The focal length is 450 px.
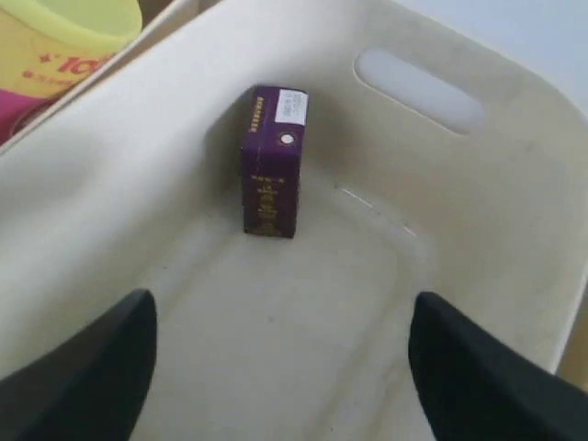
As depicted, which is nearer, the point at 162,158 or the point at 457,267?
the point at 162,158

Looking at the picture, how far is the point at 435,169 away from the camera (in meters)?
0.26

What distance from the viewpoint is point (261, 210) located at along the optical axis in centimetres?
26.2

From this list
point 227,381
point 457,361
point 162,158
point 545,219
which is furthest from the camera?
point 227,381

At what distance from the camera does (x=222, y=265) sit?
0.28 meters

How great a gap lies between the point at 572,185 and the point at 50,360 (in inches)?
7.16

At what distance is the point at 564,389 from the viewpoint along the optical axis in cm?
7.6

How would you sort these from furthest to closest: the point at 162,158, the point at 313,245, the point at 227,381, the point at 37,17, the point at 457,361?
1. the point at 313,245
2. the point at 227,381
3. the point at 162,158
4. the point at 37,17
5. the point at 457,361

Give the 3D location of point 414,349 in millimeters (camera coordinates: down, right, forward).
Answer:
(38, 32, 117)

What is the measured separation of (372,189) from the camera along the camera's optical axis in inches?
11.88

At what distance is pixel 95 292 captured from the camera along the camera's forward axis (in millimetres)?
225

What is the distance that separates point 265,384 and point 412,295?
103mm

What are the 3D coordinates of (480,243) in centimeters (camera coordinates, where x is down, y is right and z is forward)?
(2.2, 9.9, 24.0)

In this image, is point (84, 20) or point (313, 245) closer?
point (84, 20)

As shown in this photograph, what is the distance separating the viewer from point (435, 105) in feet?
0.77

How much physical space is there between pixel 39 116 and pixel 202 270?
138 mm

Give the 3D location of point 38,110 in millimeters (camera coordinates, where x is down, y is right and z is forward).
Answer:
(-34, -94, 169)

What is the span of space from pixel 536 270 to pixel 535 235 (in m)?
0.02

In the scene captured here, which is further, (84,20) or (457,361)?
(84,20)

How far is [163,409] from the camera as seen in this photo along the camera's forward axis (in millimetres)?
235

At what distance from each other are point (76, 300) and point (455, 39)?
0.21 m

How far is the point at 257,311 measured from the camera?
26.4 centimetres

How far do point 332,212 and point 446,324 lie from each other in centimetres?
20.4
